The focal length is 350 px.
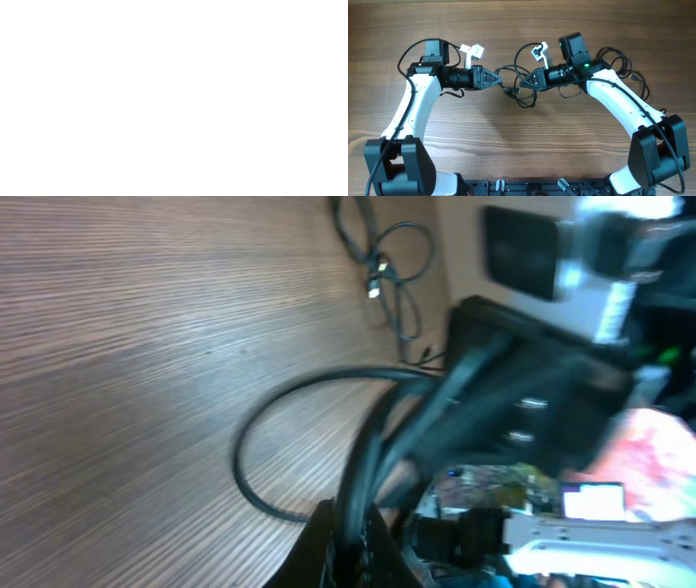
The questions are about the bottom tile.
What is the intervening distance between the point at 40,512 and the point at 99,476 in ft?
0.101

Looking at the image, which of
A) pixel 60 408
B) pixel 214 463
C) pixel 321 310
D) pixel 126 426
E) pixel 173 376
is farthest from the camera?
pixel 321 310

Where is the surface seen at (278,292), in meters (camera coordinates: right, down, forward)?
(-0.071, -0.100, 0.352)

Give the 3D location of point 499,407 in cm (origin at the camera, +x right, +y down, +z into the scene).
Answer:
(7.0, 0.7, 16.5)

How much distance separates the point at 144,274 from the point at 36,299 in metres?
0.065

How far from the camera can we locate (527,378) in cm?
15.4

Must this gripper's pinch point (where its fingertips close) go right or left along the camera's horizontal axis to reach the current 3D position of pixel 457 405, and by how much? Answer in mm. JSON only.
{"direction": "right", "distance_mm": 49}

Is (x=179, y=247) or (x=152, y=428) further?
(x=179, y=247)

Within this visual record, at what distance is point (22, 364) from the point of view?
18.2cm

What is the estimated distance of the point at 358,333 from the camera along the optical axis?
1.587 feet

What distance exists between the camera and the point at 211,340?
0.925ft

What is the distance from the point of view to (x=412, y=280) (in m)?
0.660

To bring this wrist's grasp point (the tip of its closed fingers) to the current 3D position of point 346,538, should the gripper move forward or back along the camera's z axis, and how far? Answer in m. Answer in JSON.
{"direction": "back", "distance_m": 0.020}

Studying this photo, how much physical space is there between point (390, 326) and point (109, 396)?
434 millimetres

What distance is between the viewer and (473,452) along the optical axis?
0.173m

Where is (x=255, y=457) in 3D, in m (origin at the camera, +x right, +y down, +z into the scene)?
(-0.083, 0.058, 0.315)

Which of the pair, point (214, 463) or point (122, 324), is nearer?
point (122, 324)

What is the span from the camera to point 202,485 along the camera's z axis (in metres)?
0.268

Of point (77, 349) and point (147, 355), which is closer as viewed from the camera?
point (77, 349)

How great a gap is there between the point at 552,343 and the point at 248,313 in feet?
0.808

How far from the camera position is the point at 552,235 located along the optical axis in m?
0.134

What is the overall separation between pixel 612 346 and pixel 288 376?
10.55 inches

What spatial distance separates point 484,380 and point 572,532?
0.363 meters

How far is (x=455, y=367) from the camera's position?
0.535ft

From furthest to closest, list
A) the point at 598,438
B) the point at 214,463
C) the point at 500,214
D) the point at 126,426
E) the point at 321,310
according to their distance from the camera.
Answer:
1. the point at 321,310
2. the point at 214,463
3. the point at 126,426
4. the point at 598,438
5. the point at 500,214

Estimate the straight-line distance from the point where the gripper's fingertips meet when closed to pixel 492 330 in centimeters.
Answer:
12.3

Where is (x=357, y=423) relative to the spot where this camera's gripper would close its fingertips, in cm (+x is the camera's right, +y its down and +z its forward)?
(1.2, 0.6, 37.2)
